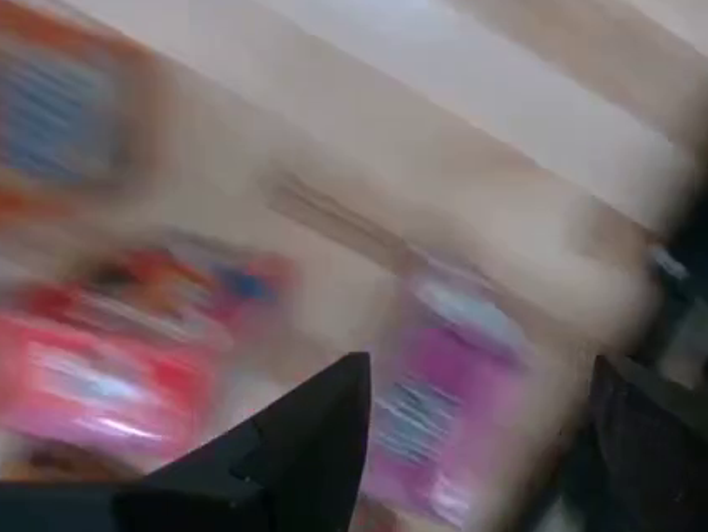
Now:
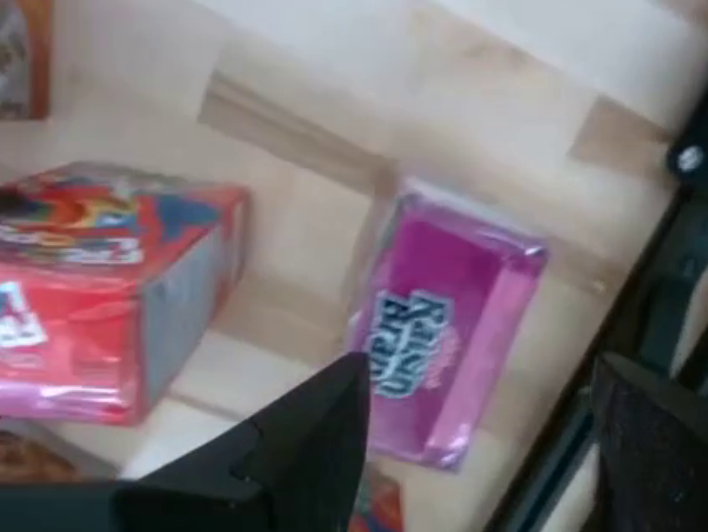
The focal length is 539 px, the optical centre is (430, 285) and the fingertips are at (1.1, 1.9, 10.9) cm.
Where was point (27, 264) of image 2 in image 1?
[128, 334]
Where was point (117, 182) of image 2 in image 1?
[192, 256]
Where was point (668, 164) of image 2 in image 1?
[650, 265]
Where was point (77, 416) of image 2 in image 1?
[141, 447]
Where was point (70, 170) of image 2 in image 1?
[153, 239]
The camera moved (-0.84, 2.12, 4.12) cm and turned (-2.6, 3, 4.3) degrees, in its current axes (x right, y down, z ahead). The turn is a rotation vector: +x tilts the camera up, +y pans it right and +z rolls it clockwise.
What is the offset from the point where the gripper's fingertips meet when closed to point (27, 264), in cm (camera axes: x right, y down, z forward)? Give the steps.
Match in image 1: (128, 334)
Lens distortion: small
Without the rotation = (128, 334) rotated by (2.6, -3, -4.3) degrees = (95, 335)
Disparity in y = 335 - 264 = 71 px
Pixels from centre = 335 - 285 = 50 px
Depth = (focal length × move down - pixels from centre × move ahead) / disparity = (539 × 2.12 - 50 × 4.12) / 71 = (1142.68 - 206) / 71 = 936.68 / 71 = 13.2 cm
Right of the camera = (x - centre x) × depth / focal length = (27 - 430) × 13.2 / 539 = -9.9 cm
Down from the camera = (y - centre y) × depth / focal length = (264 - 285) × 13.2 / 539 = -0.5 cm
From the fingertips = (right, down, depth) - fingertips = (-9.9, -0.5, 13.2) - (1.1, 1.9, 10.9) = (-11.0, -2.4, 2.3) cm
Between the fingers? no
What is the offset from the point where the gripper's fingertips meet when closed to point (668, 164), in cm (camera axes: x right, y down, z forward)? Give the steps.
Match in image 1: (650, 265)
Lens distortion: small
Without the rotation = (650, 265) rotated by (2.6, -3, -4.3) degrees = (615, 226)
Disparity in y = 226 - 164 = 62 px
Pixels from centre = 226 - 285 = -59 px
Depth = (focal length × move down - pixels from centre × move ahead) / disparity = (539 × 2.12 - (-59) × 4.12) / 62 = (1142.68 - (-243.08)) / 62 = 1385.76 / 62 = 22.4 cm
Right of the camera = (x - centre x) × depth / focal length = (668 - 430) × 22.4 / 539 = 9.9 cm
Down from the camera = (y - centre y) × depth / focal length = (164 - 285) × 22.4 / 539 = -5.0 cm
From the fingertips = (right, down, depth) - fingertips = (9.9, -5.0, 22.4) - (1.1, 1.9, 10.9) = (8.8, -6.9, 11.5) cm
Between the fingers? no
